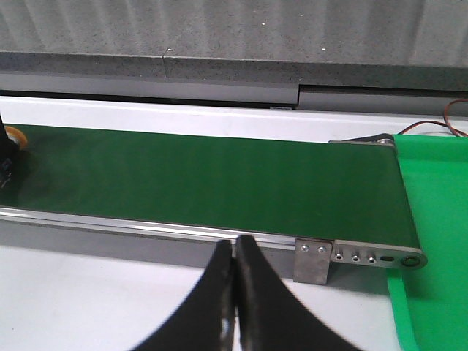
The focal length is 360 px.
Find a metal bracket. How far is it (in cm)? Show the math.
Position in the image: (312, 256)
Opposite edges: (295, 260), (329, 263)
Size in pixels = √((329 - 295)² + (263 - 260)²) = 34 px
Real size ≈ 3.3 cm
Depth = focal length × real size / size in pixels = 360 × 3.3 / 34 = 34.9 cm
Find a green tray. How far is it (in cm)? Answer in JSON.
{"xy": [429, 295], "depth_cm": 36.1}
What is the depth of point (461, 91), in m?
0.555
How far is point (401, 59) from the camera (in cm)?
55.8
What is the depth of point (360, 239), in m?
0.334
